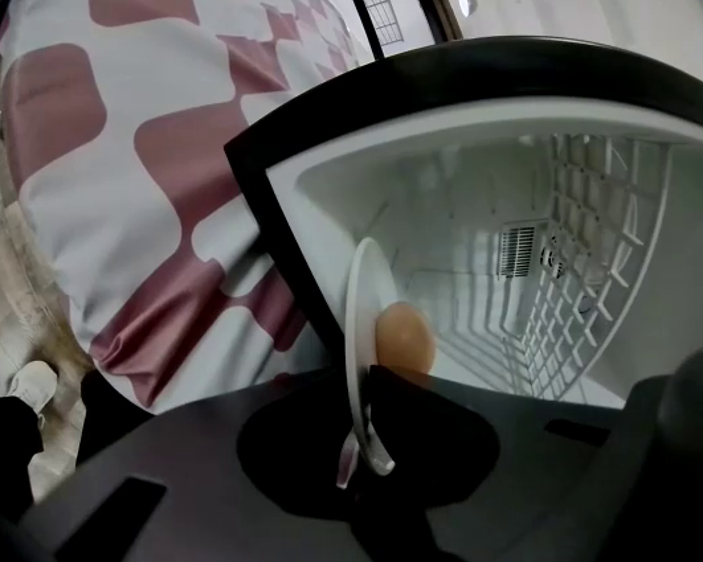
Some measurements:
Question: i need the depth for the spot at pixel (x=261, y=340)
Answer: The spot at pixel (x=261, y=340) sits about 12.4 centimetres away.

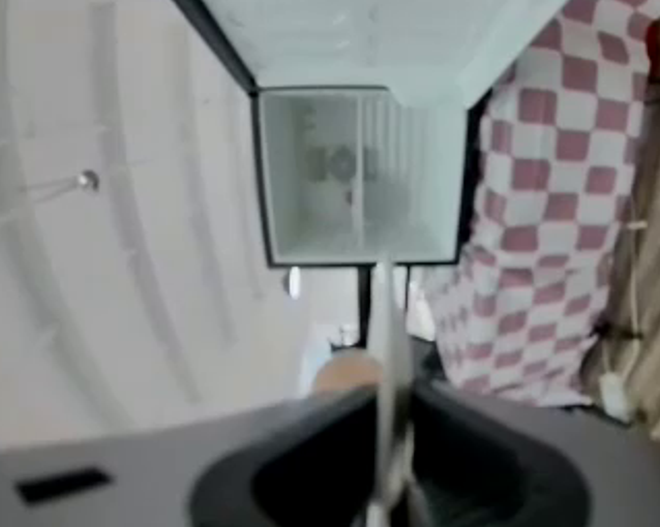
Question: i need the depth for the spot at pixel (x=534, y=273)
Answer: The spot at pixel (x=534, y=273) sits about 57.7 centimetres away.

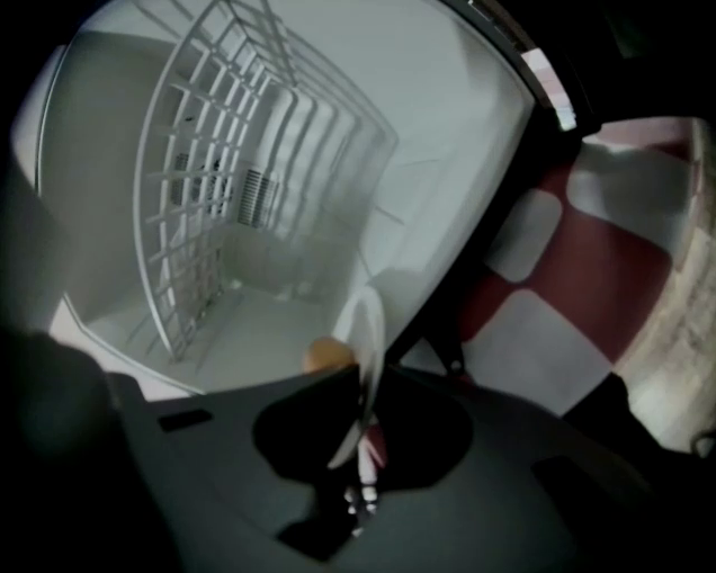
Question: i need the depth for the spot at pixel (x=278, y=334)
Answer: The spot at pixel (x=278, y=334) sits about 26.1 centimetres away.

